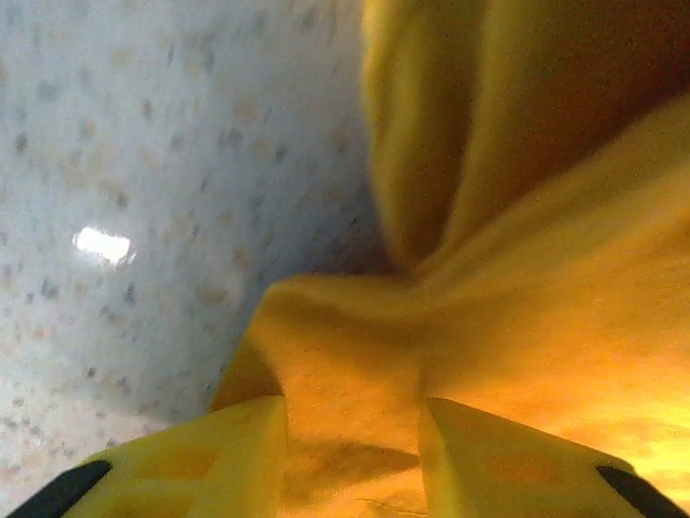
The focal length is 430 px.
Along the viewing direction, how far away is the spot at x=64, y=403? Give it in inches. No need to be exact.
3 in

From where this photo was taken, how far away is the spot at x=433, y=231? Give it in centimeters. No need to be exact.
8 cm

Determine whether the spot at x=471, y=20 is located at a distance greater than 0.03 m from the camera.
Yes

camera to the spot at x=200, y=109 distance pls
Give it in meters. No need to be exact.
0.07 m

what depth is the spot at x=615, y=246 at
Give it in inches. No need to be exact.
3 in

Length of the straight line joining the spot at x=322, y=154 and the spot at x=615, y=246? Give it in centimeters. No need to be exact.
6 cm

